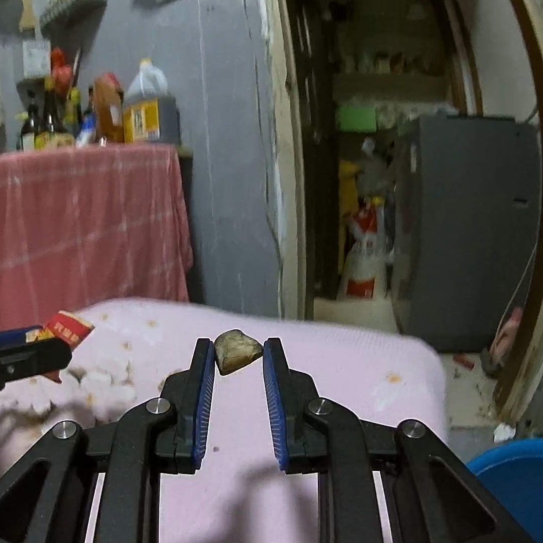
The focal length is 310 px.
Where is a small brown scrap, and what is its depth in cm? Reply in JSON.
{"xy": [235, 351], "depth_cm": 11.9}
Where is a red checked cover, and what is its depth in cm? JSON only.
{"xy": [36, 219], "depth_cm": 36.4}
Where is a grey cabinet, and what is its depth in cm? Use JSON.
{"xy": [467, 224], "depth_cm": 77.7}
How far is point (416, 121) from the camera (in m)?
0.777
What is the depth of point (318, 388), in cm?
23.1
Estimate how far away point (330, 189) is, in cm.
138.9
